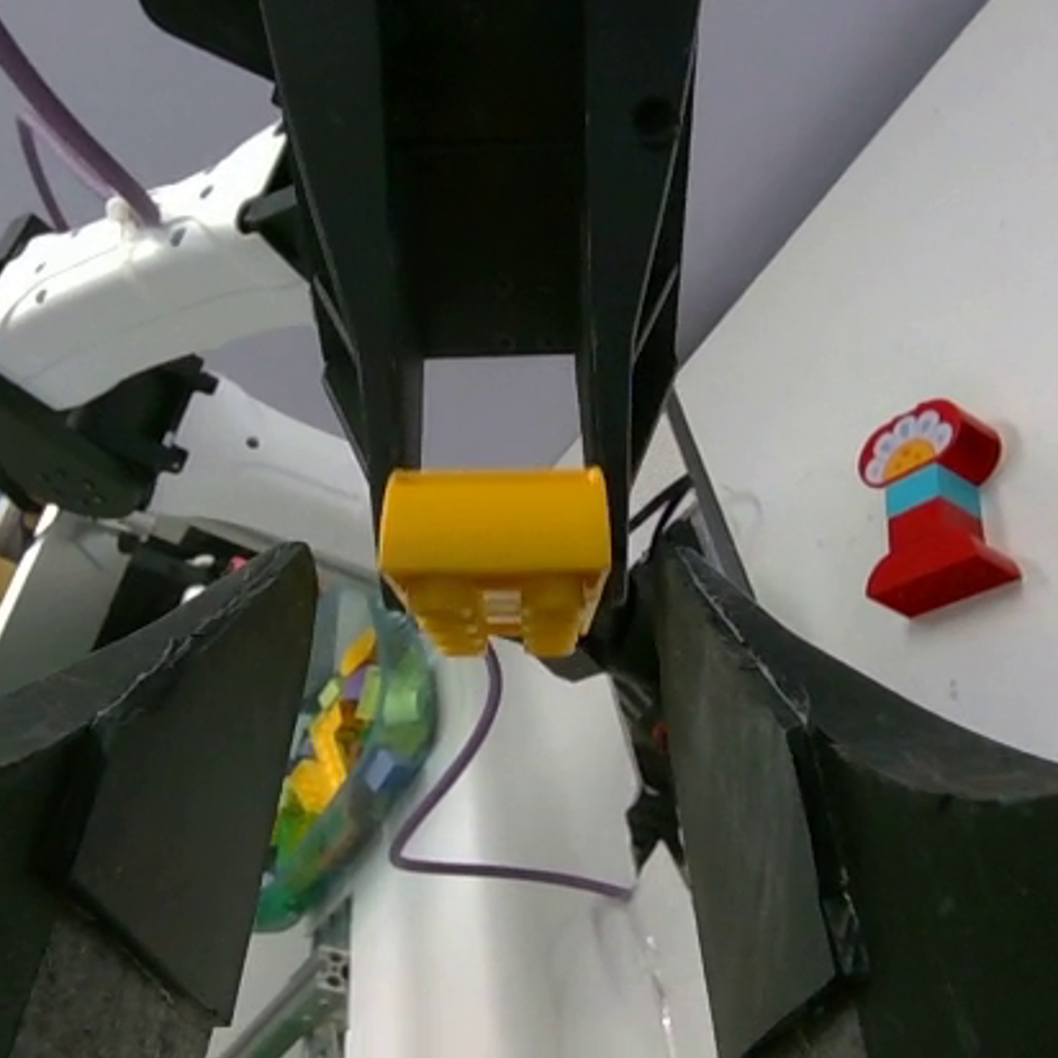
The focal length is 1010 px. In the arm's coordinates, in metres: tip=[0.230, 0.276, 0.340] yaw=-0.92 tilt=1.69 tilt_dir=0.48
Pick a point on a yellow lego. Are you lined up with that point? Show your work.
Yellow lego: pixel (494, 558)
Spot straight below the gripper: (482, 563)
Error right in the picture ≈ 0.007 m
Error up in the picture ≈ -0.005 m
Picture right, in the arm's axes = (cos(yaw), sin(yaw)) = (cos(-0.92), sin(-0.92)) = (0.606, -0.796)
Picture up, in the arm's axes = (-sin(yaw), cos(yaw)) = (0.796, 0.606)
Move = error right · picture right + error up · picture up = 0.007 · (0.606, -0.796) + (-0.005) · (0.796, 0.606) = (0.000, -0.009) m
New position = tip + move = (0.230, 0.276) + (0.000, -0.009) = (0.230, 0.267) m
Length of the move = √(0.000² + (-0.009)²) = 0.009 m
Lined up (within 0.02 m)? 0.009 < 0.02, so yes
